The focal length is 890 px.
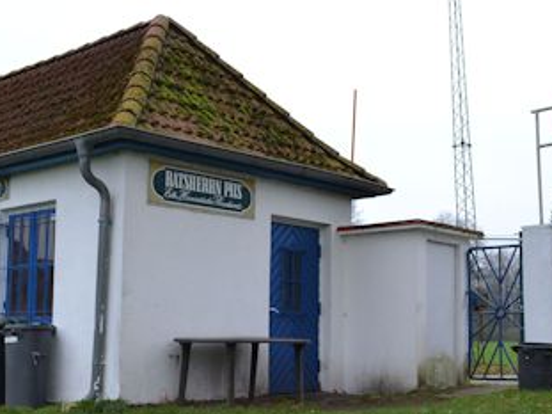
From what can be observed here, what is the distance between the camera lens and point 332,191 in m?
13.3

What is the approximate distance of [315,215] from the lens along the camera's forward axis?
13014 millimetres

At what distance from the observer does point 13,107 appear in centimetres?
1413

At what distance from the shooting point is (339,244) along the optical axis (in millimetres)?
13258

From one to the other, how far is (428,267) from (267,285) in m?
2.38

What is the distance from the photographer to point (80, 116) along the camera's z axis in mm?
11729

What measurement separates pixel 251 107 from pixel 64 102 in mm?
2641

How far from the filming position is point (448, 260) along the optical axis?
13.1 meters

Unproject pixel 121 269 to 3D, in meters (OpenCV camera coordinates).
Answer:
(-1.79, 0.73, 10.47)

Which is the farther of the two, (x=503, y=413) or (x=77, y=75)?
(x=77, y=75)

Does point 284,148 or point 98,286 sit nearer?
point 98,286

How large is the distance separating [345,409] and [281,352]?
7.67 feet

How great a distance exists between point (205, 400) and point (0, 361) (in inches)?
102

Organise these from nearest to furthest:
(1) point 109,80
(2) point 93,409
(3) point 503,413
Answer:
(3) point 503,413, (2) point 93,409, (1) point 109,80

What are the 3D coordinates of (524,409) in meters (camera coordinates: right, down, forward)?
(2.48, 2.02, 8.64)

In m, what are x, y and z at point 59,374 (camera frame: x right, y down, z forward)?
(-2.66, 2.06, 11.09)

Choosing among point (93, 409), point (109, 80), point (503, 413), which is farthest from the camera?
point (109, 80)

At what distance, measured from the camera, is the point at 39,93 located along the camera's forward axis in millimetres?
13869

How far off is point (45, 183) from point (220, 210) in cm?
235

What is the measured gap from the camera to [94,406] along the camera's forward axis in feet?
33.2

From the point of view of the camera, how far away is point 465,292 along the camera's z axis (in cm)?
1327

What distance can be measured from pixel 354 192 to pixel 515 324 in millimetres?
3166

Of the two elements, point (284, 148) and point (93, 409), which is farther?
point (284, 148)
